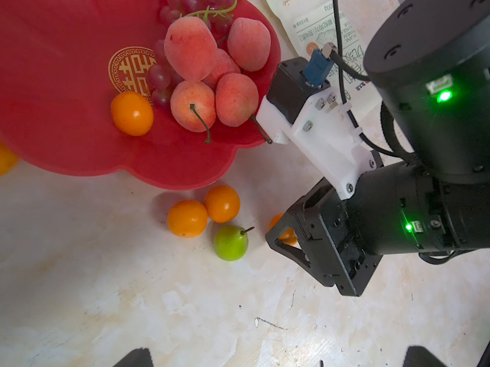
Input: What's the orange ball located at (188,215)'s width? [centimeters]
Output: 3.2cm
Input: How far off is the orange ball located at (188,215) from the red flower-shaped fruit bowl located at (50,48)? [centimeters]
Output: 17.7cm
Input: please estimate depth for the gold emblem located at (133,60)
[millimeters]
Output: 257mm
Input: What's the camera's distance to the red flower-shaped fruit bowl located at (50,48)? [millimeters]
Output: 224mm
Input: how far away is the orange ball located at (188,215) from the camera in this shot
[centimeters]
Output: 21.8cm
